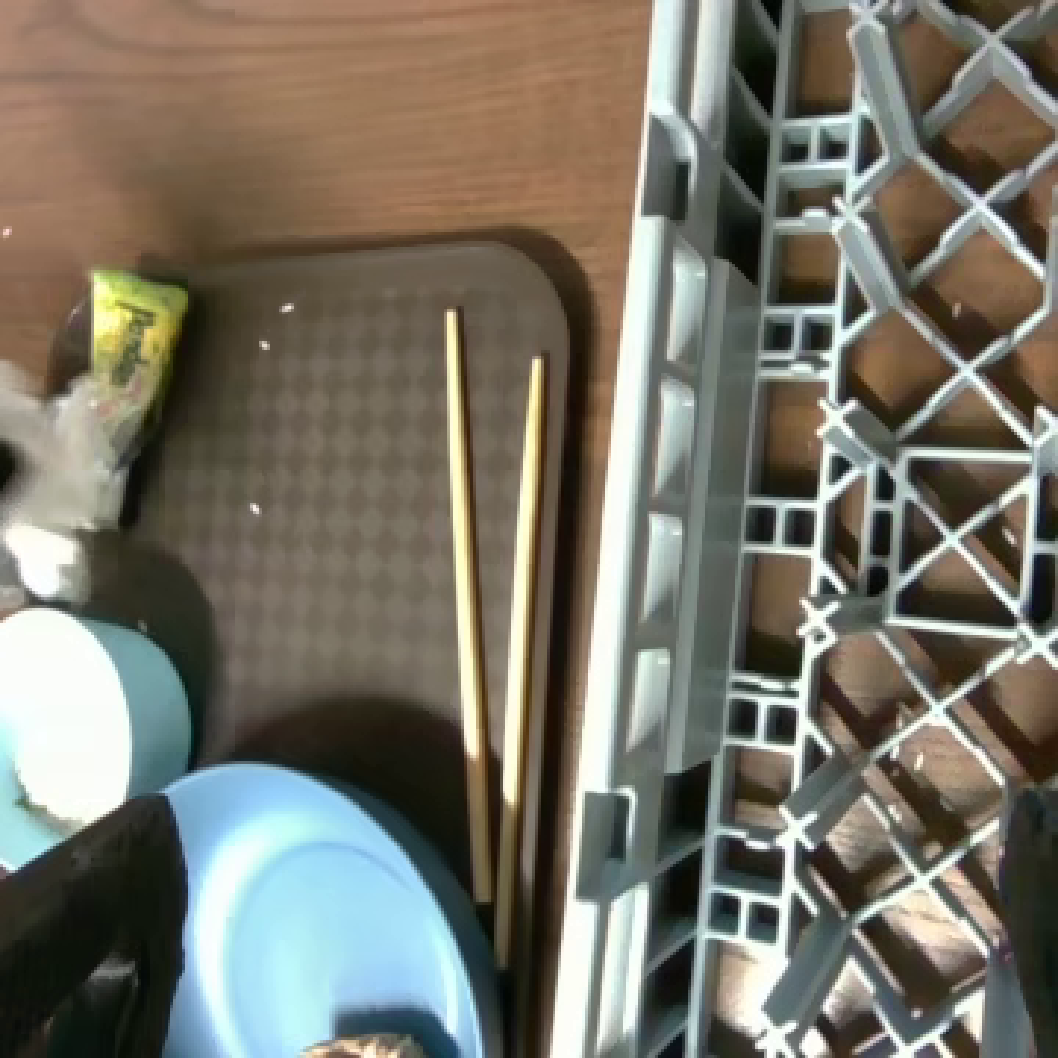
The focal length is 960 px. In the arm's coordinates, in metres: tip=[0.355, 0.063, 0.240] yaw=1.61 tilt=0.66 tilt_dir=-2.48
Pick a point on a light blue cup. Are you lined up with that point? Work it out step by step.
Light blue cup: at (66, 671)
Going straight down, the gripper lands at: (902, 695)
Gap right in the picture ≈ -0.374 m
Gap up in the picture ≈ -0.004 m
Picture right, in the arm's axes = (cos(yaw), sin(yaw)) = (cos(1.61), sin(1.61)) = (-0.039, 0.999)
Picture up, in the arm's axes = (-sin(yaw), cos(yaw)) = (-0.999, -0.039)
Move = gap right × picture right + gap up × picture up = -0.374 × (-0.039, 0.999) + (-0.004) × (-0.999, -0.039) = (0.019, -0.373) m
New position = tip + move = (0.355, 0.063) + (0.019, -0.373) = (0.374, -0.310) m
Length of the move = √(0.019² + (-0.373)²) = 0.373 m
Lined up (within 0.02 m)? 0.373 ≥ 0.02, so no
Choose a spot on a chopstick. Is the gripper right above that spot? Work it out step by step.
Chopstick: at (536, 380)
Going straight down, the gripper lands at: (902, 695)
Gap right in the picture ≈ -0.135 m
Gap up in the picture ≈ 0.116 m
Picture right, in the arm's axes = (cos(yaw), sin(yaw)) = (cos(1.61), sin(1.61)) = (-0.039, 0.999)
Picture up, in the arm's axes = (-sin(yaw), cos(yaw)) = (-0.999, -0.039)
Move = gap right × picture right + gap up × picture up = -0.135 × (-0.039, 0.999) + 0.116 × (-0.999, -0.039) = (-0.111, -0.139) m
New position = tip + move = (0.355, 0.063) + (-0.111, -0.139) = (0.244, -0.076) m
Length of the move = √((-0.111)² + (-0.139)²) = 0.178 m
Lined up (within 0.02 m)? 0.178 ≥ 0.02, so no
